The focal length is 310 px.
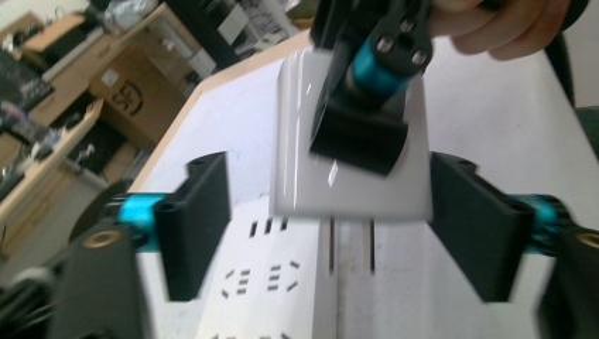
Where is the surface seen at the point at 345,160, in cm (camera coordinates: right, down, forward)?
(1.7, -0.3, 11.2)

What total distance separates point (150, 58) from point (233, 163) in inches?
92.47

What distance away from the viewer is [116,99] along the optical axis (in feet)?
6.988

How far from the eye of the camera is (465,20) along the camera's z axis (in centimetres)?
13.4

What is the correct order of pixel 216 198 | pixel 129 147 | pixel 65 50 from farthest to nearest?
pixel 129 147 → pixel 65 50 → pixel 216 198

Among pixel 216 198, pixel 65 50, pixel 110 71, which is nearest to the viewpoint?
pixel 216 198

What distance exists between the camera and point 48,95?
5.661 feet

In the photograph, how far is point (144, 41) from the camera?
7.454ft

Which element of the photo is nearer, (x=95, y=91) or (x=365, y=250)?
(x=365, y=250)

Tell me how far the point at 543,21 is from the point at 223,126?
0.399 m

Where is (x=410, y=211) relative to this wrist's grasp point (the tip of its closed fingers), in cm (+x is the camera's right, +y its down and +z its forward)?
(2.6, 0.6, -1.4)

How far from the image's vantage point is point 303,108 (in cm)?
11.7

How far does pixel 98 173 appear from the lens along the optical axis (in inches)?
87.38

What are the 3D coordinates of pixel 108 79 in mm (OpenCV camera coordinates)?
(-1317, -617, 2092)

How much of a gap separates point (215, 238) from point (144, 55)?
260.0cm

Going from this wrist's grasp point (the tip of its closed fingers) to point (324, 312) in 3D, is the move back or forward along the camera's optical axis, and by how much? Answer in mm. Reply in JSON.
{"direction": "forward", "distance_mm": 61}

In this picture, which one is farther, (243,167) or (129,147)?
(129,147)

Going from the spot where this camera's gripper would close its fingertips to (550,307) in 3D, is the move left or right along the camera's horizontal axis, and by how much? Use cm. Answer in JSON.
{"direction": "right", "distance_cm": 4.5}

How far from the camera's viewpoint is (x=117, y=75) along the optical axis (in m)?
2.138

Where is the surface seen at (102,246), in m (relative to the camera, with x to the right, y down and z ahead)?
(-0.041, 0.016, 0.064)

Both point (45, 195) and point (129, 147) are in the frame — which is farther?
point (129, 147)

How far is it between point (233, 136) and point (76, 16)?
2255mm

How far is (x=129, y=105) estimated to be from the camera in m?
2.193

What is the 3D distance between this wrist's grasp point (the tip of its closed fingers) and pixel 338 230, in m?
0.122

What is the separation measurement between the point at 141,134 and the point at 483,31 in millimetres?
2498

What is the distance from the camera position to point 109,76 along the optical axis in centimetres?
209.7

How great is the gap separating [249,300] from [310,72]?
145mm
